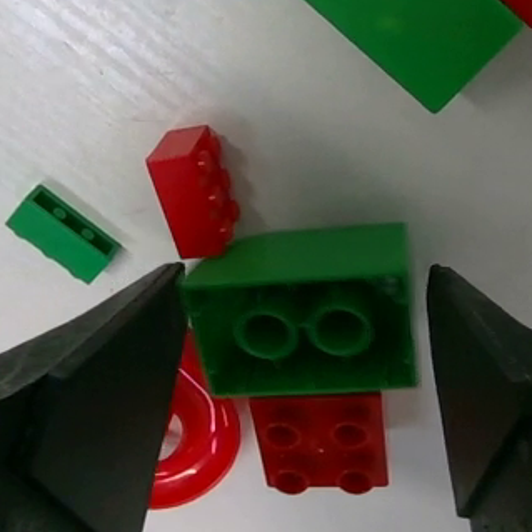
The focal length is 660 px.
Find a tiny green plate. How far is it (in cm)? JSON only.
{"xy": [62, 230], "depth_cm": 15.0}
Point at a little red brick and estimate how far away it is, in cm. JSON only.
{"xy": [194, 189], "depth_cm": 13.1}
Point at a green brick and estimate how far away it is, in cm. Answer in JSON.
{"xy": [302, 302], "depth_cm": 13.3}
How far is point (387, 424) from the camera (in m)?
0.179
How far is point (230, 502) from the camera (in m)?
0.200
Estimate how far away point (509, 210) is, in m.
0.146
